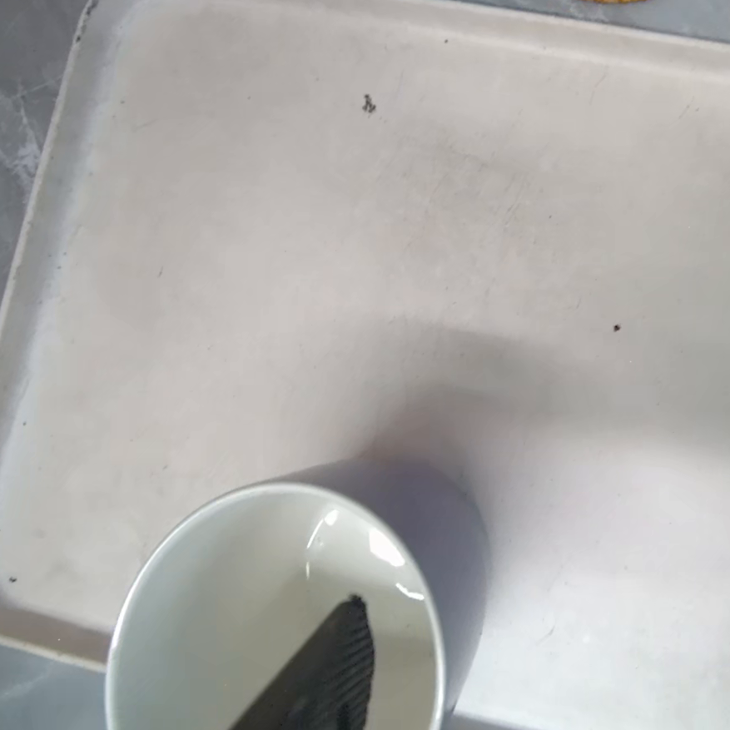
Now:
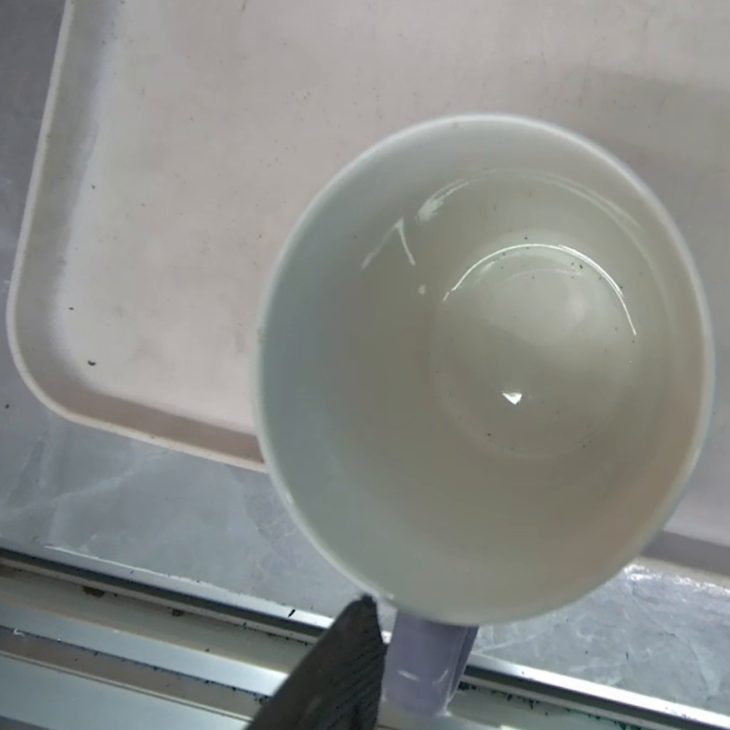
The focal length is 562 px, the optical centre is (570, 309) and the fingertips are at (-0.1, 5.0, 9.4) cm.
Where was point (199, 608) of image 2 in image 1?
out of view
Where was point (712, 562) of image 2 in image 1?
out of view
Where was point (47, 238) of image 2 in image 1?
out of view
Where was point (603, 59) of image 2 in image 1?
[453, 319]
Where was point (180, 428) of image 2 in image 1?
[85, 642]
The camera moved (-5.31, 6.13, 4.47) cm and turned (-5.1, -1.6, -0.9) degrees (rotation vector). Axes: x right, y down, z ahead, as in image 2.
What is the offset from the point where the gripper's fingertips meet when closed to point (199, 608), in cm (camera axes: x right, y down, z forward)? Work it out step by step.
Match in image 1: out of view, so can't triangulate
Depth ≈ 20.6 cm
Right of the camera ≈ -13.6 cm
Down from the camera ≈ 10.3 cm
From the fingertips = (right, down, depth) − fingertips = (-13.6, 10.3, 20.6) − (-0.1, 5.0, 9.4) = (-13.5, 5.3, 11.2) cm
Between the fingers? no
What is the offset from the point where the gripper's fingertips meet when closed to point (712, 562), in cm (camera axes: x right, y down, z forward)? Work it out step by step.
Match in image 1: out of view, so can't triangulate
Depth ≈ 17.8 cm
Right of the camera ≈ 4.5 cm
Down from the camera ≈ 7.5 cm
From the fingertips = (right, down, depth) − fingertips = (4.5, 7.5, 17.8) − (-0.1, 5.0, 9.4) = (4.6, 2.5, 8.4) cm
Between the fingers? no
